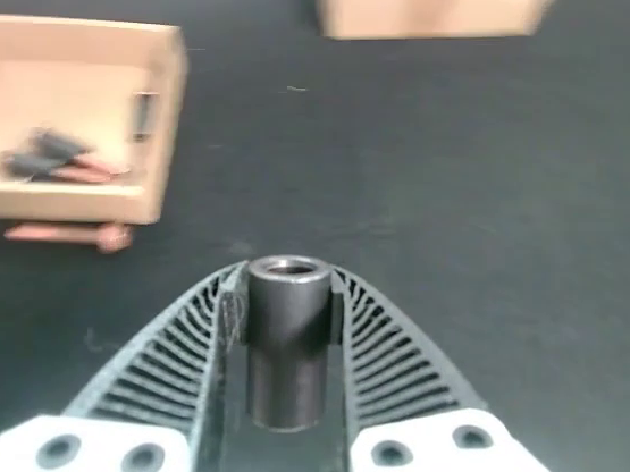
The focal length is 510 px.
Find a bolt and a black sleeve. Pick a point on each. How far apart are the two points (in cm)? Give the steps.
Bolt: at (67, 234), depth ≈ 34.2 cm
Black sleeve: at (286, 343), depth ≈ 12.1 cm
Difference across the image ≈ 16.0 cm
Depth difference = 34.2 - 12.1 = 22.1 cm
Straight-line distance = √(difference across the image² + depth difference²) = √(16.0² + 22.1²) = 27.3 cm
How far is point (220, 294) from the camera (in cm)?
11.8
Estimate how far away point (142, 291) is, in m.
0.33
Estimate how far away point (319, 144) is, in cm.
39.0
